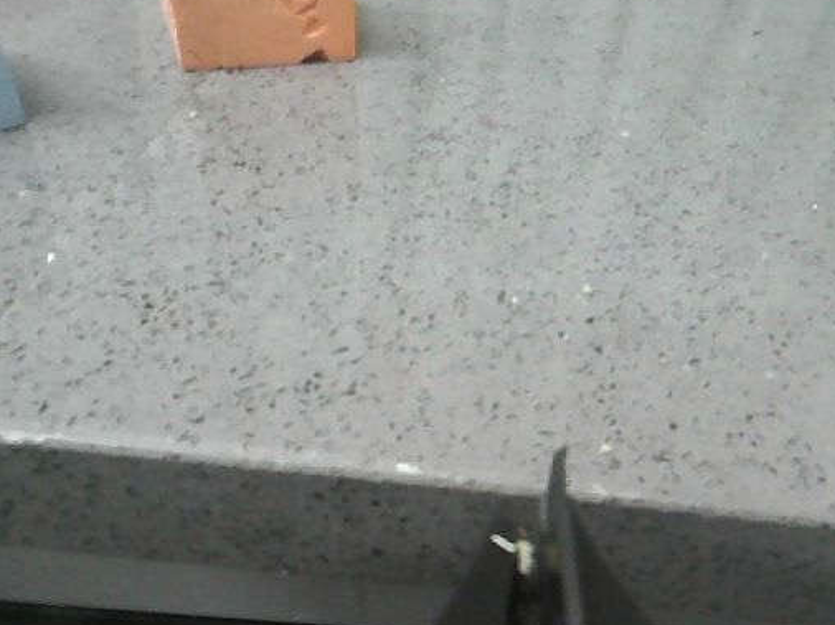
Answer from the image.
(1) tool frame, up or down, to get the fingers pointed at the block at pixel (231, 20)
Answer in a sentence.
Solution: In the end effector's frame, the vertical direction toward the block at pixel (231, 20) is up.
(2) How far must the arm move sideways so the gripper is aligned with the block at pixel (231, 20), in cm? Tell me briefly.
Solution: For the block at pixel (231, 20): 10.5 centimetres to the left.
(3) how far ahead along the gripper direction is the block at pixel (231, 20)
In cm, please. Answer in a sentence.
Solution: I'd say 20.7 centimetres.
